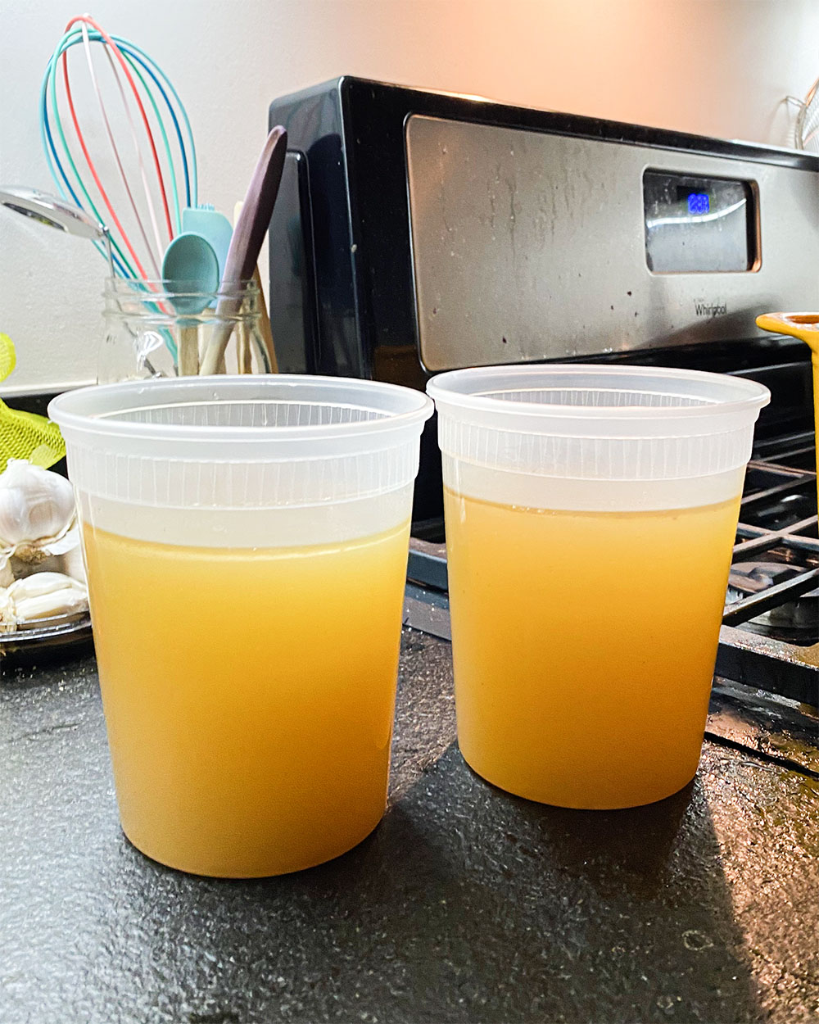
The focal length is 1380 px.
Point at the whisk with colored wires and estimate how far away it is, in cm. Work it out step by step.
Location: (126, 139)
Opposite edges: (79, 16), (160, 274)
Size in the image = sqrt((160 - 79)^2 + (274 - 16)^2) = 270 px
Real size ≈ 14.3 cm
Distance from the camera = focal length * real size / size in the image = 1380 * 14.3 / 270 = 73.1 cm
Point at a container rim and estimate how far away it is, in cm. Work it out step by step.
Location: (236, 392)
Opposite edges: (48, 408), (432, 405)
Size in the image = sqrt((432 - 48)^2 + (408 - 405)^2) = 384 px
Real size ≈ 12.4 cm
Distance from the camera = focal length * real size / size in the image = 1380 * 12.4 / 384 = 44.6 cm
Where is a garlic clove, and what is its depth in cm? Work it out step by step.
Location: (43, 586)
Opposite edges: (8, 589), (80, 582)
Size in the image = sqrt((80 - 8)^2 + (589 - 582)^2) = 72 px
Real size ≈ 2.9 cm
Distance from the camera = focal length * real size / size in the image = 1380 * 2.9 / 72 = 55.6 cm
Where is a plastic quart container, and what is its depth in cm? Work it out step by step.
Location: (246, 605)
Opposite edges: (242, 380), (254, 876)
Size in the image = sqrt((254 - 242)^2 + (876 - 380)^2) = 496 px
Real size ≈ 15.0 cm
Distance from the camera = focal length * real size / size in the image = 1380 * 15.0 / 496 = 41.7 cm
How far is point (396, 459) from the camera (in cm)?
42.2
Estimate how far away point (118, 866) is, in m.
0.43
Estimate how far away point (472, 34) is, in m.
0.88
